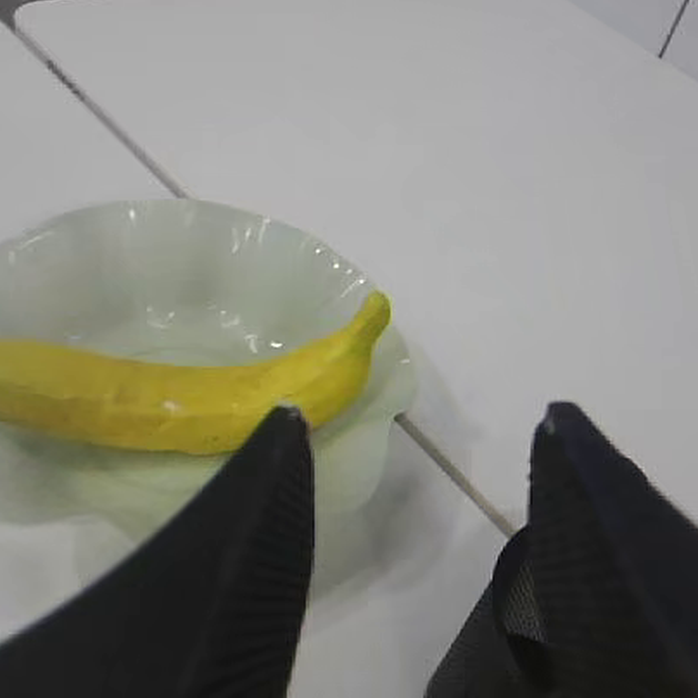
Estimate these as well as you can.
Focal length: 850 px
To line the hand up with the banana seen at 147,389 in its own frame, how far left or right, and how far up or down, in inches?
4.8 to the left and 5.9 down
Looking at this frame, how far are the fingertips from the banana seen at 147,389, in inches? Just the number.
12.0
